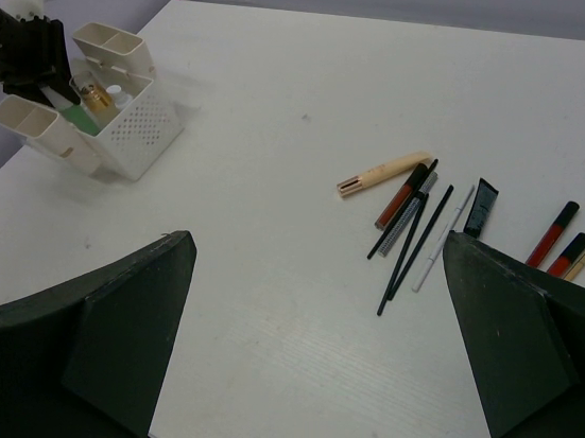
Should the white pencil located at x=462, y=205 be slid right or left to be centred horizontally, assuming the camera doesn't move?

Left

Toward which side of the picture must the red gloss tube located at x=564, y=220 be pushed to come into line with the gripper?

Left

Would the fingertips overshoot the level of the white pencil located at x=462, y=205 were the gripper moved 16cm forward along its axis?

No

